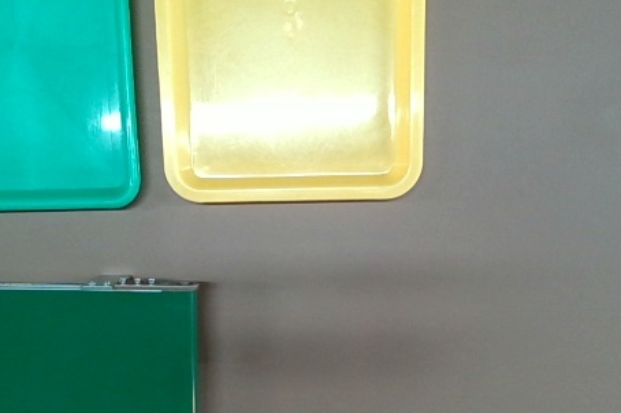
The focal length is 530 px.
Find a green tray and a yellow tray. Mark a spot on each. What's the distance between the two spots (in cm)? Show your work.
Green tray: at (7, 70), depth ≈ 55.2 cm
Yellow tray: at (287, 64), depth ≈ 54.7 cm
Difference in the image plane ≈ 29.5 cm
Depth difference = 55.2 - 54.7 = 0.5 cm
Straight-line distance = sqrt(difference in the image plane^2 + depth difference^2) = sqrt(29.5^2 + 0.5^2) = 29.5 cm
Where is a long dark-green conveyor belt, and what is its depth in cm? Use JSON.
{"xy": [15, 358], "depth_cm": 53.2}
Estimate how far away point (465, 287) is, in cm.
58.4
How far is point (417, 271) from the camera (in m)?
0.581
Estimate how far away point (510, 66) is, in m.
0.545
